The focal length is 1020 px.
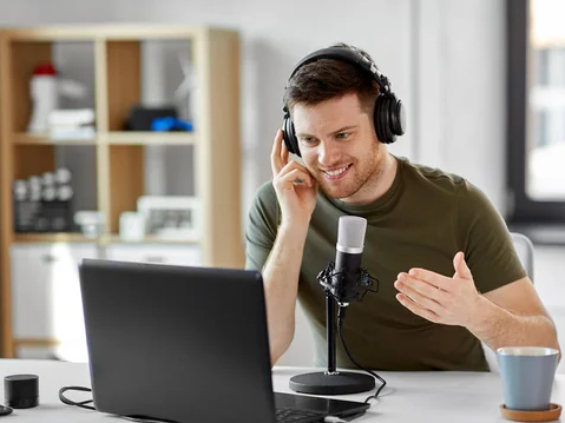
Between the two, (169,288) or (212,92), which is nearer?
(169,288)

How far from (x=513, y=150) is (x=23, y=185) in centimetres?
193

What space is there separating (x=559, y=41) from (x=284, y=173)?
84.6 inches

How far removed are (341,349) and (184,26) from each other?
2002 mm

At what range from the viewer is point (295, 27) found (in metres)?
4.09

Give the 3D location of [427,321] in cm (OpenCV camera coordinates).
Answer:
(31, 23, 215)

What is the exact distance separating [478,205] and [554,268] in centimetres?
170

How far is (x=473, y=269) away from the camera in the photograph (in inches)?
83.6

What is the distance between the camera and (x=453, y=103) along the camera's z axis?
3.94m

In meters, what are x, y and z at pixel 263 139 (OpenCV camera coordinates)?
(-0.08, -0.29, 4.15)

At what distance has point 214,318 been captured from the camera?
1509 millimetres

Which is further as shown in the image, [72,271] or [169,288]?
[72,271]

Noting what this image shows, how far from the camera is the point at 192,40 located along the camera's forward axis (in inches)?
157

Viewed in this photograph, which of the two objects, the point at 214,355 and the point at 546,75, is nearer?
the point at 214,355

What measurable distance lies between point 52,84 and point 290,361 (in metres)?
1.46

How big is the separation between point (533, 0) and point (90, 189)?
1.96 m

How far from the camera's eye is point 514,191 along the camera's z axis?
399 cm

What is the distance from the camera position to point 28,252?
4018 mm

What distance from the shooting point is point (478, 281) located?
6.90 ft

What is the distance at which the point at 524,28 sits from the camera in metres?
3.92

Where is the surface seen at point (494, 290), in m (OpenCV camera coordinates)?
(0.44, 0.16, 2.09)
